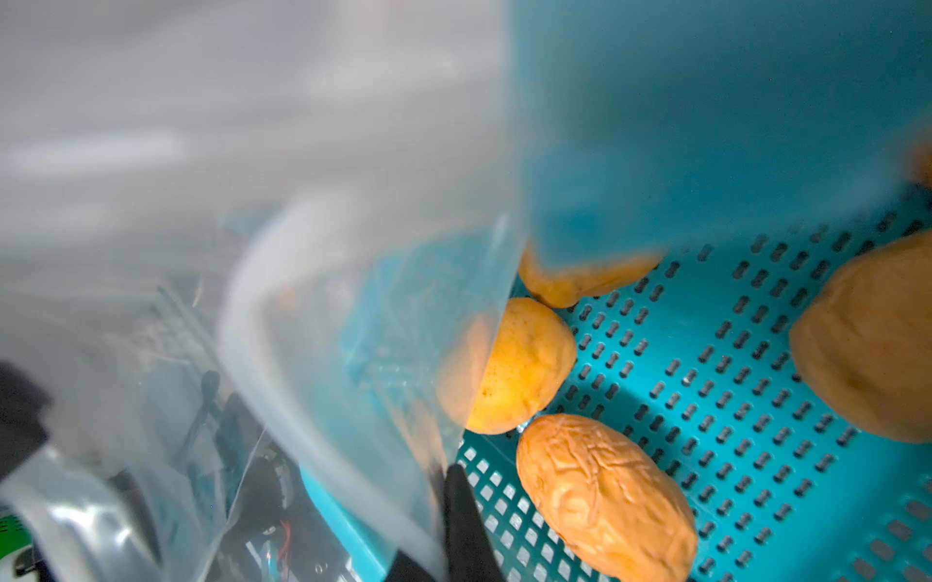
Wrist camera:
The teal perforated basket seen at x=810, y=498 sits 0.19 meters from the gripper's fingertips.
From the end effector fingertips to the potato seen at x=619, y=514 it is 0.11 meters.
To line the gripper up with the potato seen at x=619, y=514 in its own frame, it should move 0.08 meters right and 0.07 meters down.
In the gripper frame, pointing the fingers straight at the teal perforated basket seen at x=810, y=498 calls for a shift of 0.17 meters right and 0.07 meters down.
